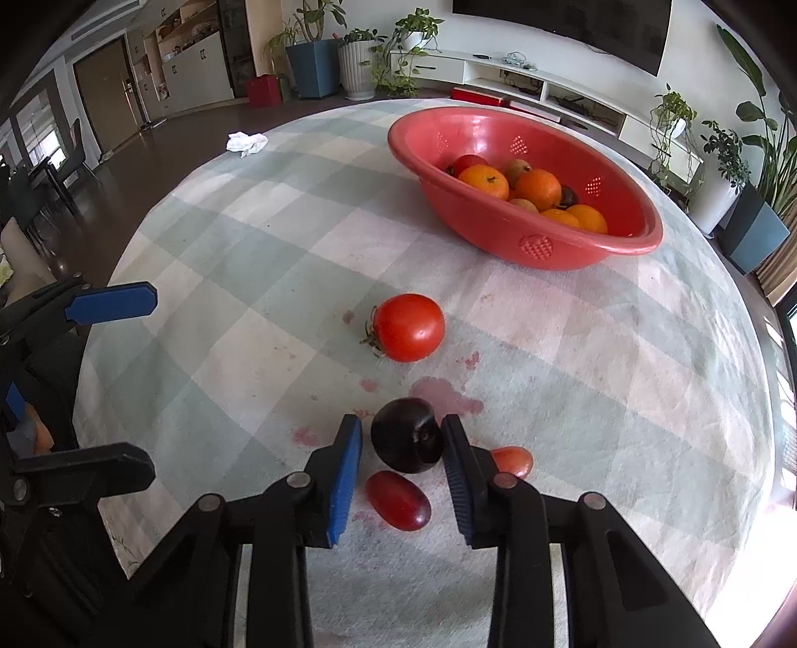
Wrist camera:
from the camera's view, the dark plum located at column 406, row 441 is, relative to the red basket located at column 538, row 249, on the left.
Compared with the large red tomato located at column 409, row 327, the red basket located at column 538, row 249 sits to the right in the photo.
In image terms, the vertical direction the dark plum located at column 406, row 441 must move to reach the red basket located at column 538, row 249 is up.
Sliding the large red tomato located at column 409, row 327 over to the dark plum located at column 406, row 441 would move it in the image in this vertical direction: down.
